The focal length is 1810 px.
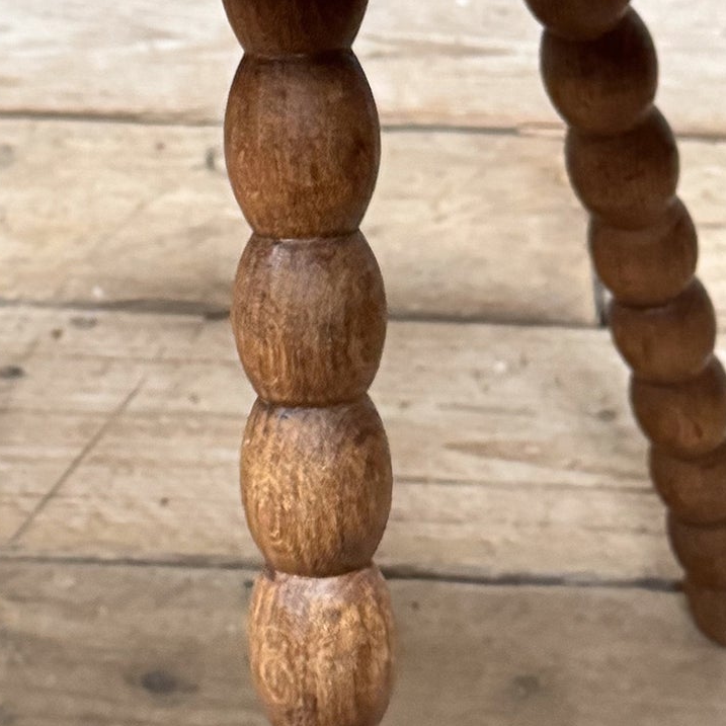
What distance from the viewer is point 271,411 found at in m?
0.52

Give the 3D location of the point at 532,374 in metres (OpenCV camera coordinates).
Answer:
(0.09, 0.01, 1.02)

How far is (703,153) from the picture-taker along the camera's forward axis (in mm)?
1204

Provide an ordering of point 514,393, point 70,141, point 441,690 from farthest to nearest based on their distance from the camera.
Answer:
point 70,141 > point 514,393 > point 441,690

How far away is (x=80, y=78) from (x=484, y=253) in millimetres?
340

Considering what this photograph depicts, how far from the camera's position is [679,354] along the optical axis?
787 millimetres

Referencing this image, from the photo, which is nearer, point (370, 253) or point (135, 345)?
point (370, 253)

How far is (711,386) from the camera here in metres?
0.80

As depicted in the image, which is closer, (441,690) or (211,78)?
(441,690)

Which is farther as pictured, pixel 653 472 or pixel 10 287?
pixel 10 287

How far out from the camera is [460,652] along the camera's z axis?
33.6 inches

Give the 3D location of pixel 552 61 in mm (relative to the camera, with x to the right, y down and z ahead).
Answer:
(76, -122, 728)

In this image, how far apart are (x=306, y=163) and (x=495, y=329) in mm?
569

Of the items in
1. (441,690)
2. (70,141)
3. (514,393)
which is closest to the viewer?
(441,690)

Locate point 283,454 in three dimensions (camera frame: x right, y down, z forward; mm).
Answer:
(-23, 26, 515)

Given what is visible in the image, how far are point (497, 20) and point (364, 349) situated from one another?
86 cm

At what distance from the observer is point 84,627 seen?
856 mm

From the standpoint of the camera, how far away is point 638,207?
75 centimetres

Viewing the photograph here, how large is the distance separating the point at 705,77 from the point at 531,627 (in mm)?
551

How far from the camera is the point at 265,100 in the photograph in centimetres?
49

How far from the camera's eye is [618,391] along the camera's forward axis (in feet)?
3.31

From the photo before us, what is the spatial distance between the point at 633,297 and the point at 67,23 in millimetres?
678

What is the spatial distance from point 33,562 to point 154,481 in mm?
81
